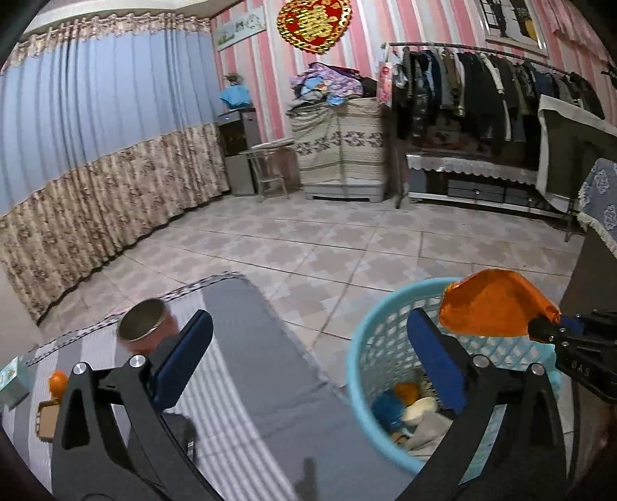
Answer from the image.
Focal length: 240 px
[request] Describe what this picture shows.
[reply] A robot's grippers are over a table with a grey striped cover, one of them with an orange item at a light blue basket, in a tiled room with long curtains and a rack of dark clothes.
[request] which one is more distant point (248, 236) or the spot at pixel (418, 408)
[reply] point (248, 236)
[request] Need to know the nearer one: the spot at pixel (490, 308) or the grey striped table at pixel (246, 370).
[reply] spot at pixel (490, 308)
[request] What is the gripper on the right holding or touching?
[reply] An orange, flexible-looking item
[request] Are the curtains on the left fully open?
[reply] No, they are drawn closed.
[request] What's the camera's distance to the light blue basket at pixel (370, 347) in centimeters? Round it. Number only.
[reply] 25
